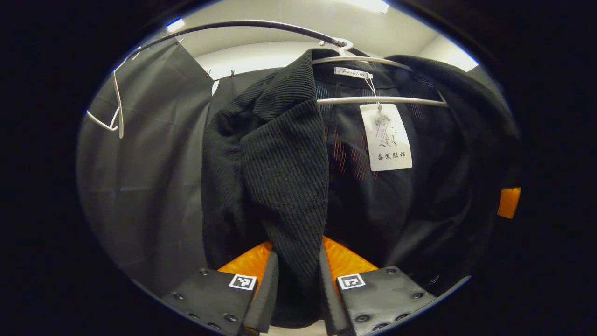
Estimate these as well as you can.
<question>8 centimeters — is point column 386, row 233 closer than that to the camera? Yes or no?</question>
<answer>no</answer>
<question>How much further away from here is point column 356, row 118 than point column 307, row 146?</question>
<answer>5.4 centimeters</answer>
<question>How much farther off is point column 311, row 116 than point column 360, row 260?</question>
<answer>3.2 centimeters</answer>
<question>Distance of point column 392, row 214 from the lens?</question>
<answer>13.4 centimeters</answer>
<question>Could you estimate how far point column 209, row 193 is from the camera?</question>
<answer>14.2 centimeters</answer>
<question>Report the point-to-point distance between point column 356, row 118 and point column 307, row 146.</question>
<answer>9.7 centimeters</answer>
